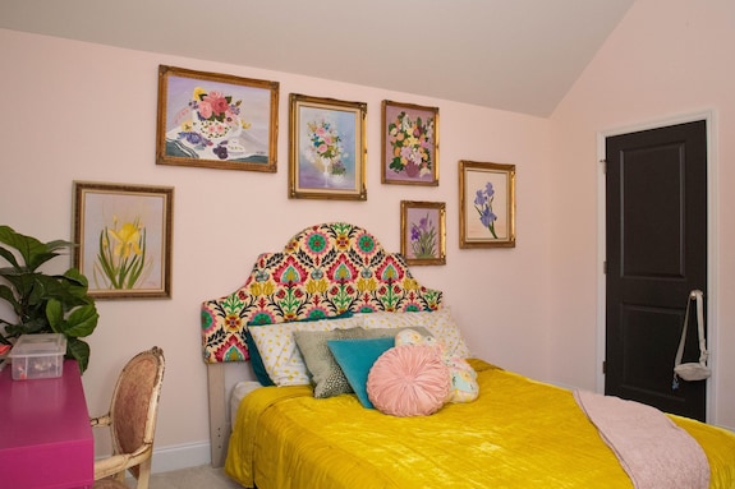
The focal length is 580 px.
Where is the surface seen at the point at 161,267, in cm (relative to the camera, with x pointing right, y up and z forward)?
(-107, -12, 303)

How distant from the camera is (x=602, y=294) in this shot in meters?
4.11

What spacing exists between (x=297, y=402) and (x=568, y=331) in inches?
100

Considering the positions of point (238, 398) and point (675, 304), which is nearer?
point (238, 398)

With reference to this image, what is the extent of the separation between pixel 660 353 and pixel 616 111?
164 centimetres

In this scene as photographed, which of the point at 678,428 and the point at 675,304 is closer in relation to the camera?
the point at 678,428

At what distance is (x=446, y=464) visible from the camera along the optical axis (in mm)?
1879

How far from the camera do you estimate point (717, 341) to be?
341 cm

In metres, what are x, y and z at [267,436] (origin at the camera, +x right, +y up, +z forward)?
(-0.43, -0.82, 2.50)

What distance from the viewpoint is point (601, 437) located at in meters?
2.13

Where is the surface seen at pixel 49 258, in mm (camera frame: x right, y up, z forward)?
(-1405, -62, 2563)

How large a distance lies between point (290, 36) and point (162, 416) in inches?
84.7

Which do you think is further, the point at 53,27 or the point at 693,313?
the point at 693,313

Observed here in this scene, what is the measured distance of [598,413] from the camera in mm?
2386

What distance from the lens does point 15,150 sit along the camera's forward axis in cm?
271

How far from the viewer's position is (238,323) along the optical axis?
10.4 feet

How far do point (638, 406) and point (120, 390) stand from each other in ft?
6.74

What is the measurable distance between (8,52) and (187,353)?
169 centimetres

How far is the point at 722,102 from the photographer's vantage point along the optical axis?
3.38 metres

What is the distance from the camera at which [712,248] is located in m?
3.43

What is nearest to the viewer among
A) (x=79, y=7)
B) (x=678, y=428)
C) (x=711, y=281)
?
(x=678, y=428)

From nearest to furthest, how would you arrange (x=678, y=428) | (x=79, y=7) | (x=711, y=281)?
1. (x=678, y=428)
2. (x=79, y=7)
3. (x=711, y=281)

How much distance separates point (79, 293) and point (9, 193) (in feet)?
2.12
